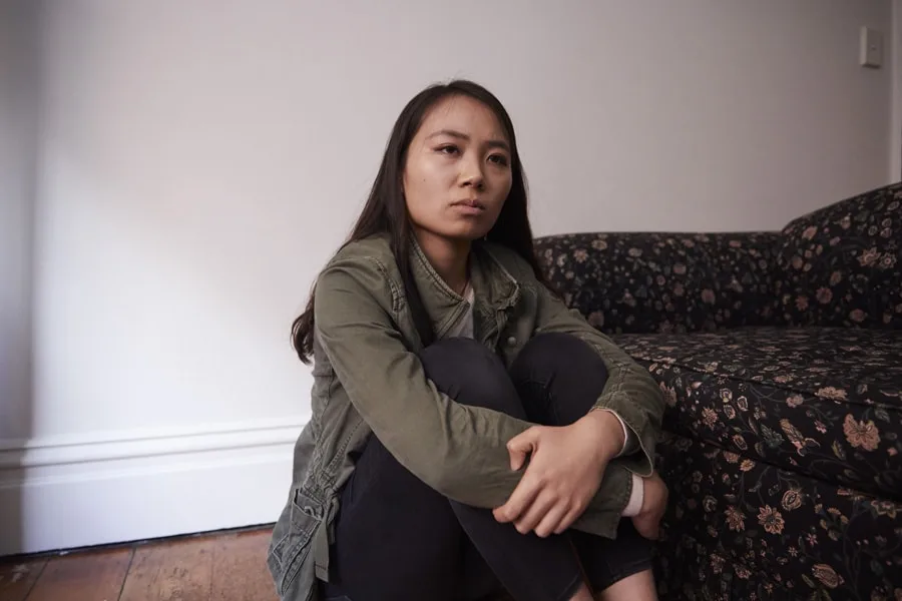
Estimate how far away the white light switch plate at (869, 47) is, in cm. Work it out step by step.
Edge pixels: (871, 28), (870, 67)
Real size: about 12.4 cm
Apparent size = sqrt((871 - 870)^2 + (67 - 28)^2) = 39 px
Focal length: about 630 px
Depth = focal length * real size / apparent size = 630 * 12.4 / 39 = 200.3 cm
